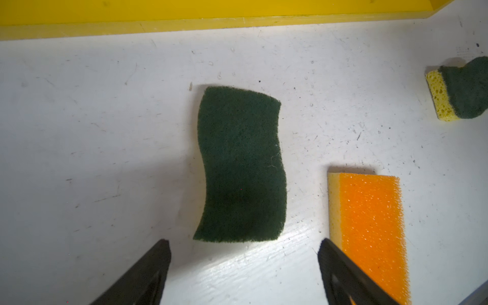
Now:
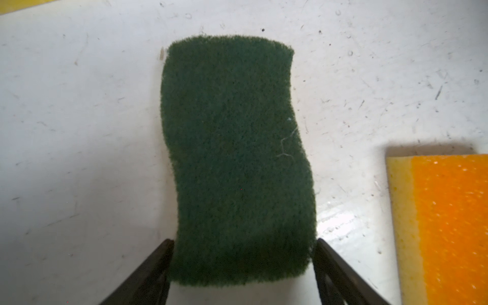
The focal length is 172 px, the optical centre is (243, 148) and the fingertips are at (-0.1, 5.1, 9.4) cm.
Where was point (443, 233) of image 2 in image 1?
[352, 217]
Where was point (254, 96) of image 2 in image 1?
[257, 129]
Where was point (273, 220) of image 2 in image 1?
[262, 204]
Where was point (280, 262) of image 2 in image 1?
[265, 230]
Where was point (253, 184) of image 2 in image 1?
[253, 181]
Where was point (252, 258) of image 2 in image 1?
[249, 226]
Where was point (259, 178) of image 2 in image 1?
[257, 178]
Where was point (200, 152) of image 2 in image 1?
[223, 159]
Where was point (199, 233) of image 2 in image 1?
[219, 208]
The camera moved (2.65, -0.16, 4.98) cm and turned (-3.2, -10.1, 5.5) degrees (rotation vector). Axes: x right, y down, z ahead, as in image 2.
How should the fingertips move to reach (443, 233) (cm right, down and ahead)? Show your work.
Same point in image 1: (352, 217)
Lens distortion: small
Corrected for the turn = (352, 217) rotated by (3.2, 10.1, -5.5) degrees = (404, 202)
Shift in x = 404 - 443 = -39 px
Pixels from centre = 404 - 243 = 161 px
Depth = (focal length · move right - pixels from centre · move ahead) / shift = (172 · 2.65 - 161 · 4.98) / (-39) = (455.8 - 801.78) / (-39) = -345.98 / (-39) = 8.9 cm
Right of the camera ≈ 10.4 cm
Down from the camera ≈ 4.1 cm
From the fingertips = (right, down, depth) - fingertips = (10.4, 4.1, 8.9) - (-0.1, 5.1, 9.4) = (10.5, -1.0, -0.5) cm
Would the fingertips close on that exact spot? no
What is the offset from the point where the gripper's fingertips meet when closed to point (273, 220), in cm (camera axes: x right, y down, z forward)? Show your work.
Same point in image 1: (262, 204)
Lens distortion: small
Corrected for the turn = (262, 204) rotated by (3.2, 10.1, -5.5) degrees = (298, 192)
Shift in y = 192 - 220 = -28 px
Pixels from centre = 192 - 148 = 44 px
Depth = (focal length · move down - pixels from centre · move ahead) / shift = (172 · (-0.16) - 44 · 4.98) / (-28) = (-27.52 - 219.12) / (-28) = -246.64 / (-28) = 8.8 cm
Right of the camera ≈ 1.5 cm
Down from the camera ≈ 3.4 cm
From the fingertips = (right, down, depth) - fingertips = (1.5, 3.4, 8.8) - (-0.1, 5.1, 9.4) = (1.6, -1.7, -0.6) cm
Would the fingertips close on that exact spot? maybe
